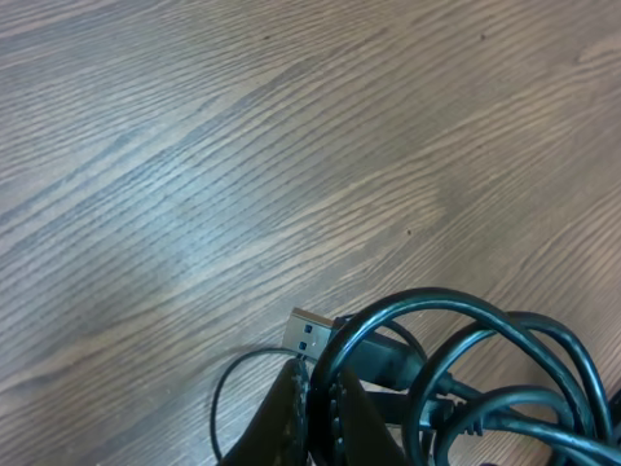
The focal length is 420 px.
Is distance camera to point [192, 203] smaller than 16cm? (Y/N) N
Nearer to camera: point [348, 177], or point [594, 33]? Point [348, 177] is in front.
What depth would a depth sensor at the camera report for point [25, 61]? That's 30.7cm.
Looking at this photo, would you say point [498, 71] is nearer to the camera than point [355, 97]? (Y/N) N
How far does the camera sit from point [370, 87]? 40.3cm, roughly.
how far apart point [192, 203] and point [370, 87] Looks like 20.3cm.
